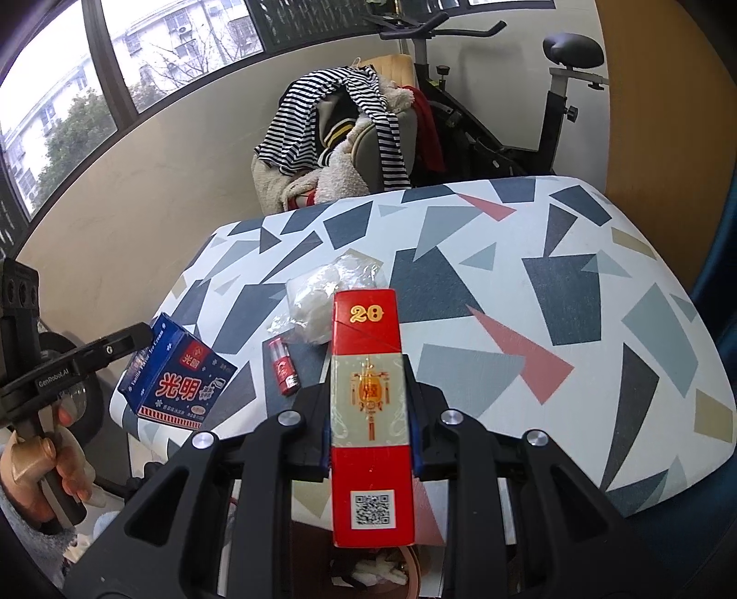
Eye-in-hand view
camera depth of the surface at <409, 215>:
19.1 inches
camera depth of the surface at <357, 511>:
2.4 inches
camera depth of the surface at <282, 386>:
11.6 inches
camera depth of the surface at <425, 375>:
10.5 inches
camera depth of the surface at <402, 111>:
28.3 inches
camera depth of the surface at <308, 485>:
8.5 inches
